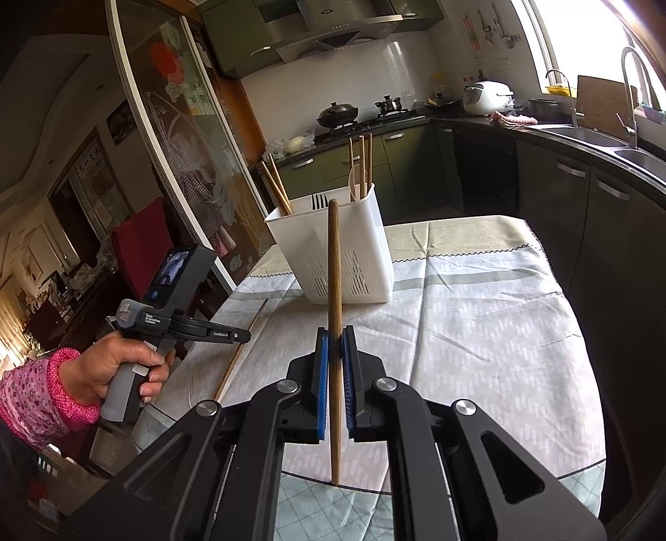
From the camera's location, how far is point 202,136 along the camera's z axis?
103.0 centimetres

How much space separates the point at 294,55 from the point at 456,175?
1.55m

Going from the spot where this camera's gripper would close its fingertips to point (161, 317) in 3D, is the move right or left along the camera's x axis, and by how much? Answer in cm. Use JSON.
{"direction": "left", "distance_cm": 16.2}

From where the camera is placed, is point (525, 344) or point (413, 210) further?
point (413, 210)

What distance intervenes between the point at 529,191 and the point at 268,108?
2.02 meters

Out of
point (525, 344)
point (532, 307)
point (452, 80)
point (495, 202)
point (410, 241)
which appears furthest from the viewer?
point (452, 80)

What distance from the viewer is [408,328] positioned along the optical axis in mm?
307

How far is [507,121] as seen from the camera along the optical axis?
73.4 centimetres

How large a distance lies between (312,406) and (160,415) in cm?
39.7

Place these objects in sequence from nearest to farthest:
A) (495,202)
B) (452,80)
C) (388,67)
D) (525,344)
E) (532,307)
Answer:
1. (525,344)
2. (532,307)
3. (495,202)
4. (452,80)
5. (388,67)

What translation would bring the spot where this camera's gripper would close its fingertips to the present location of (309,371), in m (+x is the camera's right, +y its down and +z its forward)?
(-0.009, 0.000, -0.037)

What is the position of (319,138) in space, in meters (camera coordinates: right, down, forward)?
(-0.087, -1.084, 1.837)

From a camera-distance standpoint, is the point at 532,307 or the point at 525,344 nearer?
the point at 525,344

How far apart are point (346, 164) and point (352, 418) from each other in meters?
1.76

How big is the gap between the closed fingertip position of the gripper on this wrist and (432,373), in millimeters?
172

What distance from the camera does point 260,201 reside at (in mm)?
1621

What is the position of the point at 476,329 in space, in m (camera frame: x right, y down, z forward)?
(0.173, 0.065, 0.265)

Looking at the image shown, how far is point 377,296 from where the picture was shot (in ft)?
1.16

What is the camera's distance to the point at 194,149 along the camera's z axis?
0.95m

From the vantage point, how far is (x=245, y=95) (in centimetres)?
172.9

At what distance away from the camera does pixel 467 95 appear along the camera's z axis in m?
1.07

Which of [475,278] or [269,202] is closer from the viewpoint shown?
[475,278]

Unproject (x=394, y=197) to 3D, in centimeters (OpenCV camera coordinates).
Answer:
(46.6, -56.4, 178.7)

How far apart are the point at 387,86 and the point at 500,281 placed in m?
2.15

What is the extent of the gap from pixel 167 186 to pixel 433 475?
38.84 inches

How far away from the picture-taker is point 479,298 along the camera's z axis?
0.978 ft

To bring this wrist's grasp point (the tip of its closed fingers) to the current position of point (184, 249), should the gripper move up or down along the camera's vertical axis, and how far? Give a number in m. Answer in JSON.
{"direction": "up", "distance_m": 0.065}
